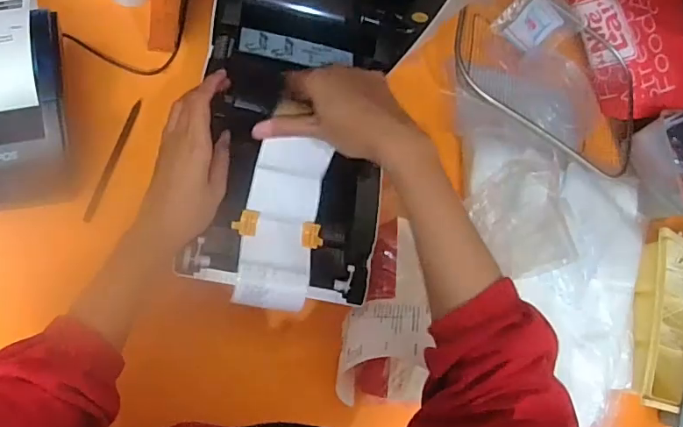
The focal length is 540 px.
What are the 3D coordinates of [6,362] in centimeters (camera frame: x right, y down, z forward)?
(-22.0, 9.9, 30.1)

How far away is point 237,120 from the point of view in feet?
1.554

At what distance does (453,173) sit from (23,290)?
48.7 cm

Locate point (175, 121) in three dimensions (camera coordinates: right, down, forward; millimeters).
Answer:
(-132, -76, 424)

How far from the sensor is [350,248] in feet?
1.591

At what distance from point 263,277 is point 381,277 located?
12.4cm

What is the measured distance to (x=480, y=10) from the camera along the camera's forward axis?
2.253 feet

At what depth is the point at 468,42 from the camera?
674 millimetres

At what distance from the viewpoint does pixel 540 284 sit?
0.619 metres

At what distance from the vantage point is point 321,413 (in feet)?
1.676

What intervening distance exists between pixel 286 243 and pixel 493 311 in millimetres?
192

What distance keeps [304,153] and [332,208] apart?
0.188 feet

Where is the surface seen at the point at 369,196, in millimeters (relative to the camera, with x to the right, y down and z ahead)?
(26, -16, 502)

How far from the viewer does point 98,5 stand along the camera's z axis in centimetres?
52.2

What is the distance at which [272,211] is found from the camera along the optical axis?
0.467m

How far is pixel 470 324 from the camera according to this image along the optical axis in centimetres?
36.5
